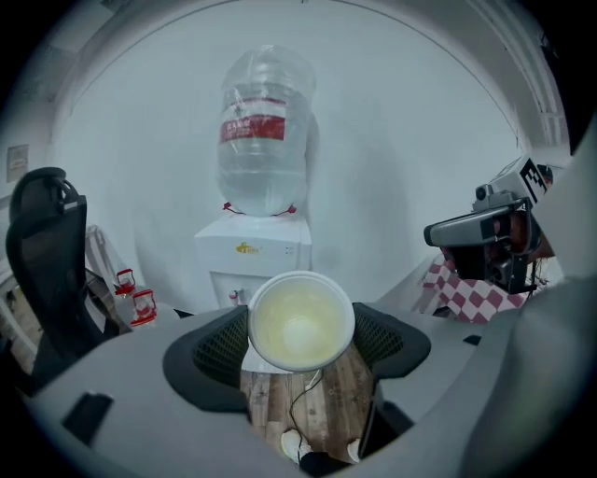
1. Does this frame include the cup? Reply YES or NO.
YES
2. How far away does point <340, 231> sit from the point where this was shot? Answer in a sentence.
The depth of point <340, 231> is 61.5 centimeters.
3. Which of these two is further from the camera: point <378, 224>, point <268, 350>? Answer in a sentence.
Of the pair point <378, 224> and point <268, 350>, the one farther out is point <378, 224>.
